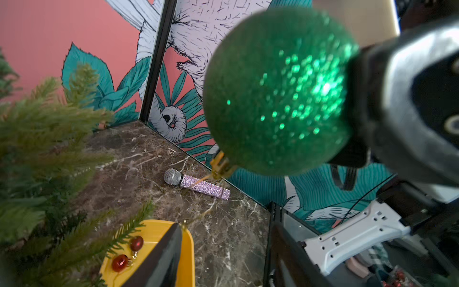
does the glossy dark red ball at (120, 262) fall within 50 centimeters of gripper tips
Yep.
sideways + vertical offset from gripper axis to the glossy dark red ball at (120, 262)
Left by 21 centimeters, down by 27 centimeters.
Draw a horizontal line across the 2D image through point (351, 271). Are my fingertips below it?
Nope.
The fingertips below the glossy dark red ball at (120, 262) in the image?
Nope.
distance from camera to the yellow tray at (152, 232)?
Approx. 38 centimeters.
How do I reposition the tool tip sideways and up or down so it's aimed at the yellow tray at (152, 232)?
Left by 17 centimeters, down by 27 centimeters.
